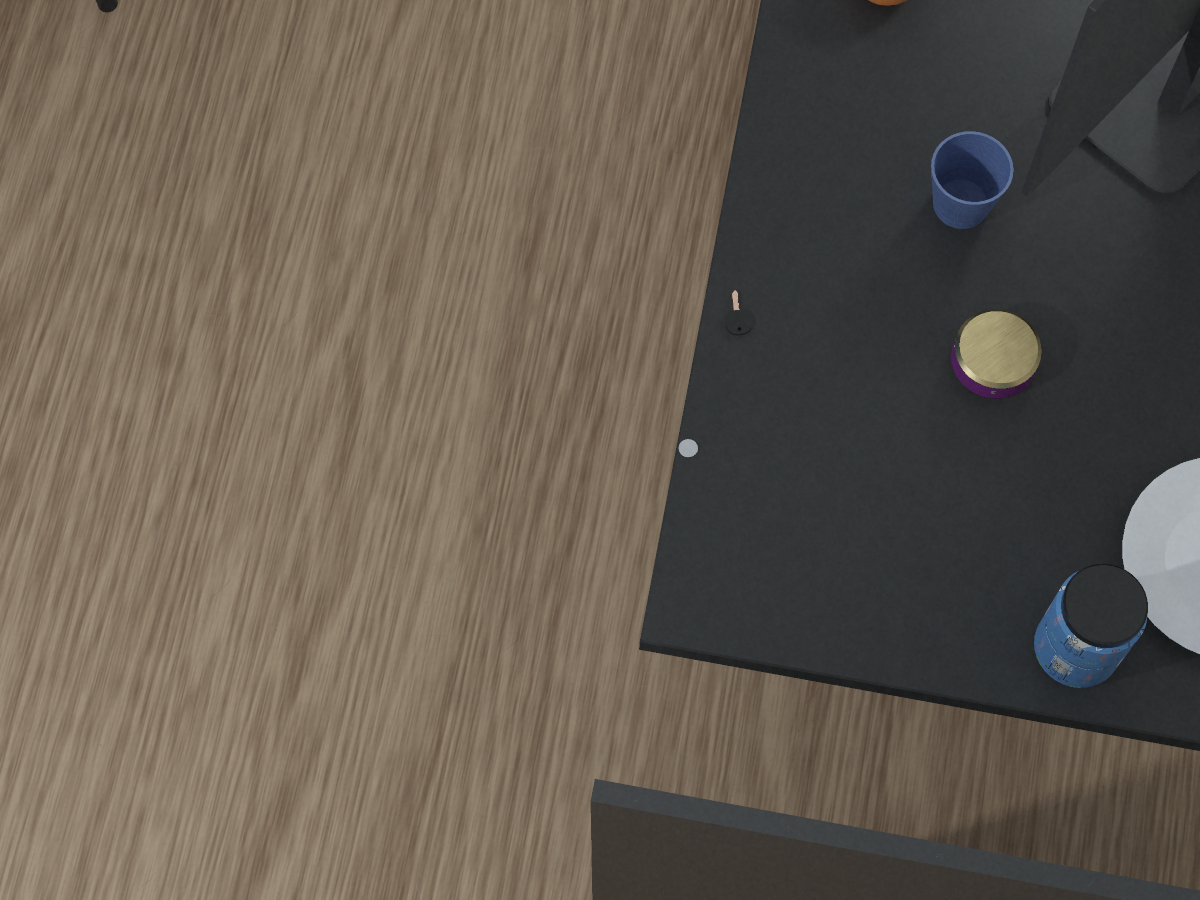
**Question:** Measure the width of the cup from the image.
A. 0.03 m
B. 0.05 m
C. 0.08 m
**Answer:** C

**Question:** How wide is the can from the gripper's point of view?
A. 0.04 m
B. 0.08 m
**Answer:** B

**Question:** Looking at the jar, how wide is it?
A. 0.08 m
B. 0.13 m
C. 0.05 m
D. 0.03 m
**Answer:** A

